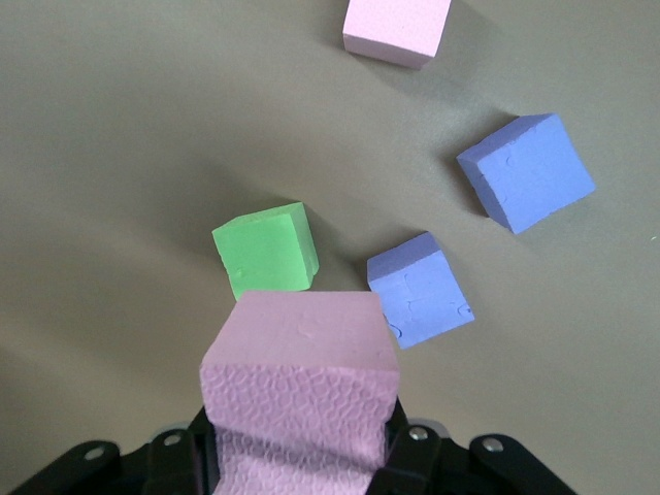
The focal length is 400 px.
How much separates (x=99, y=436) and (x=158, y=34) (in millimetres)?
400

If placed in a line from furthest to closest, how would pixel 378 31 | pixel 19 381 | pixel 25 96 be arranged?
pixel 19 381
pixel 25 96
pixel 378 31

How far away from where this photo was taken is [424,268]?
28.7 cm

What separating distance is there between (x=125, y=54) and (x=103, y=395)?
0.33m

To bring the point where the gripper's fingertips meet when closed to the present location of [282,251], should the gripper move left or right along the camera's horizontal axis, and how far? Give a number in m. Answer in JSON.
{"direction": "left", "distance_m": 0.026}

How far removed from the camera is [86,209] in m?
0.35

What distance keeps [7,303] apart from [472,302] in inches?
17.38

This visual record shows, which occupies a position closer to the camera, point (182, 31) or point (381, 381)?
point (381, 381)

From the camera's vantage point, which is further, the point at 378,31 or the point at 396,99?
the point at 396,99

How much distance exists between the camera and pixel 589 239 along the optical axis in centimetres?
32.8

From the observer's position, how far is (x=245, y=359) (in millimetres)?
121

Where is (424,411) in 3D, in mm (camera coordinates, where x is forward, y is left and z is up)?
(382, -88, -156)

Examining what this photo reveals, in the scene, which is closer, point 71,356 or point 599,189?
point 599,189

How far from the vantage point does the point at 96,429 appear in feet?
1.37

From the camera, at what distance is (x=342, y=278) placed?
354 millimetres

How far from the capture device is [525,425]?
0.38m

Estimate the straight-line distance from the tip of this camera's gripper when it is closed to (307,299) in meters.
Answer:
0.04

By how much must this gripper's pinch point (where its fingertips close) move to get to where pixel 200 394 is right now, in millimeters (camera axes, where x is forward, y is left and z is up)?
(232, 120, -85)

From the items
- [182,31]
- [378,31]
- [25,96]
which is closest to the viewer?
[378,31]

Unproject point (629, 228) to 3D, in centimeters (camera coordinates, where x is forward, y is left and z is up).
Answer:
(32.2, -24.3, 1.7)

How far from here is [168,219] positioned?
35.0 cm

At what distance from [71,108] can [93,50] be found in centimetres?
5.2

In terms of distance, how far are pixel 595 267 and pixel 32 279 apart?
0.51 metres

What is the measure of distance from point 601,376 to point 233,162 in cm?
37.8

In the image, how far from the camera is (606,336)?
0.35 meters

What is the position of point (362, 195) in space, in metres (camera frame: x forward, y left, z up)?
(0.333, -0.025, 0.045)

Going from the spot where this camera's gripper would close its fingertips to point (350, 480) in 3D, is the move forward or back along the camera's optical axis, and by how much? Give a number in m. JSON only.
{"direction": "back", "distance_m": 0.036}
